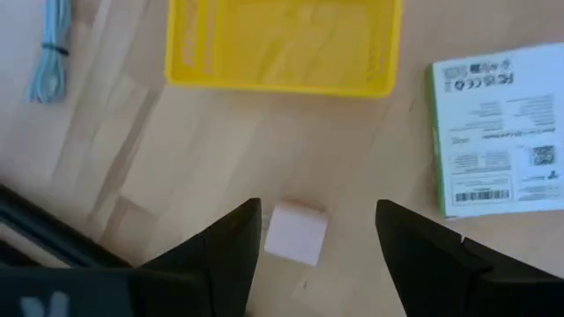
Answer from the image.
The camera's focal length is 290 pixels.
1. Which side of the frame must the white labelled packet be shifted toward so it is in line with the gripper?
Left
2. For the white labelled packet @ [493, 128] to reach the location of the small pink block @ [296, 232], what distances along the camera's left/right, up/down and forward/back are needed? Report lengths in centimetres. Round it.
Left by 14 cm, down by 8 cm and forward by 2 cm
